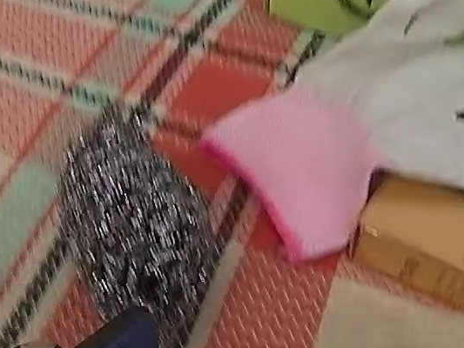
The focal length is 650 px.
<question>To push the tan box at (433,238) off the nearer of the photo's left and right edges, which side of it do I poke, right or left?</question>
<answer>left</answer>
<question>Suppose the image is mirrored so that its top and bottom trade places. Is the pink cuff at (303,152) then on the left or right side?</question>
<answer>right</answer>
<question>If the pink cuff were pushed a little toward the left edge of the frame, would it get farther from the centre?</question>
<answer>no</answer>
